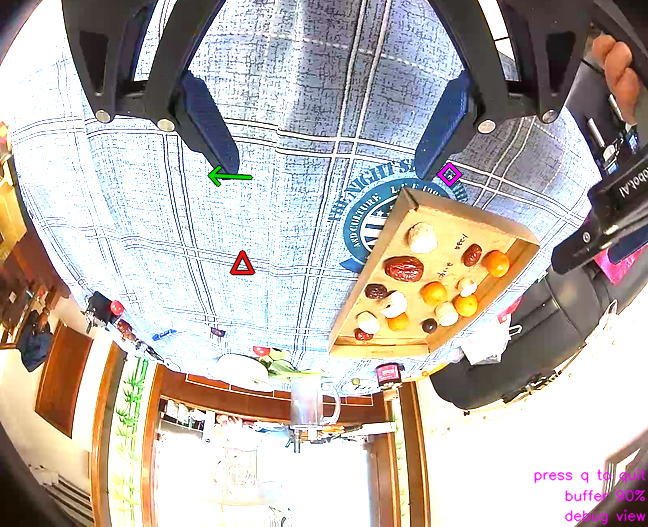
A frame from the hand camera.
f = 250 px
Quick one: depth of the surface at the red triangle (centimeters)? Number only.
28.1
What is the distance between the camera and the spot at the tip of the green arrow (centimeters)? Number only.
19.8
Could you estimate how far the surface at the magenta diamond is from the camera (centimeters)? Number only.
20.3
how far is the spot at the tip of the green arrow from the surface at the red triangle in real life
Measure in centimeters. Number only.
11.7
